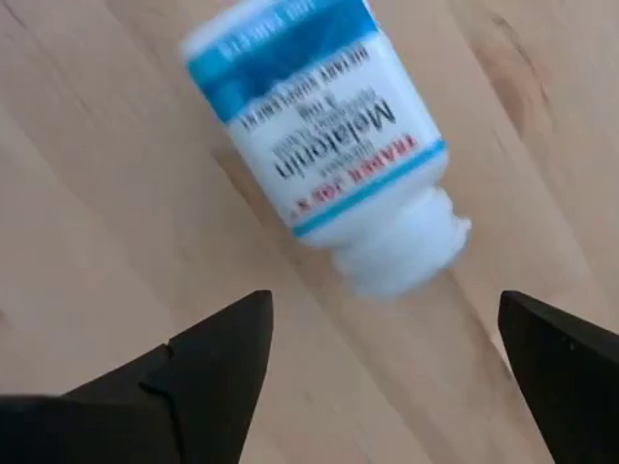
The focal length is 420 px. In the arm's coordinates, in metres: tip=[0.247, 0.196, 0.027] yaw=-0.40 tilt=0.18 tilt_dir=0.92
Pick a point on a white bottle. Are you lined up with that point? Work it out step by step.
White bottle: at (295, 66)
Spot straight below the gripper: (390, 299)
Gap right in the image ≈ -0.024 m
Gap up in the image ≈ 0.058 m
Image right, in the arm's axes = (cos(yaw), sin(yaw)) = (cos(-0.40), sin(-0.40)) = (0.921, -0.389)
Image up, in the arm's axes = (-sin(yaw), cos(yaw)) = (0.389, 0.921)
Move = gap right × image right + gap up × image up = -0.024 × (0.921, -0.389) + 0.058 × (0.389, 0.921) = (0.000, 0.063) m
New position = tip + move = (0.247, 0.196) + (0.000, 0.063) = (0.247, 0.259) m
Distance to move = √(0.000² + 0.063²) = 0.063 m
Lined up (within 0.02 m)? 0.063 ≥ 0.02, so no
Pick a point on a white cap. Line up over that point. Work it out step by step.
White cap: at (396, 258)
Spot straight below the gripper: (390, 299)
Gap right in the image ≈ 0.001 m
Gap up in the image ≈ 0.012 m
Image right, in the arm's axes = (cos(yaw), sin(yaw)) = (cos(-0.40), sin(-0.40)) = (0.921, -0.389)
Image up, in the arm's axes = (-sin(yaw), cos(yaw)) = (0.389, 0.921)
Move = gap right × image right + gap up × image up = 0.001 × (0.921, -0.389) + 0.012 × (0.389, 0.921) = (0.006, 0.011) m
New position = tip + move = (0.247, 0.196) + (0.006, 0.011) = (0.253, 0.207) m
Distance to move = √(0.006² + 0.011²) = 0.013 m
Lined up before moving (within 0.02 m)? 0.013 < 0.02, so yes
